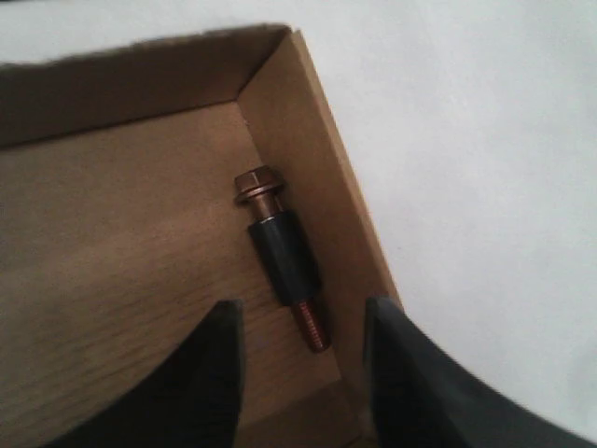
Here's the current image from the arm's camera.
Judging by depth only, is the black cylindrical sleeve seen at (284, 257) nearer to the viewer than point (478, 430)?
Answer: nope
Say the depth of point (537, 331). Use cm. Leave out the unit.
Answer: 23.0
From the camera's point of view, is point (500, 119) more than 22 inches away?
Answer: nope
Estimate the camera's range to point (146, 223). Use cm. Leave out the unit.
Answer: 16.5
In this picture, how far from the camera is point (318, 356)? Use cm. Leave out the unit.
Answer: 18.5
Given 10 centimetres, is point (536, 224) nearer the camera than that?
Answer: nope
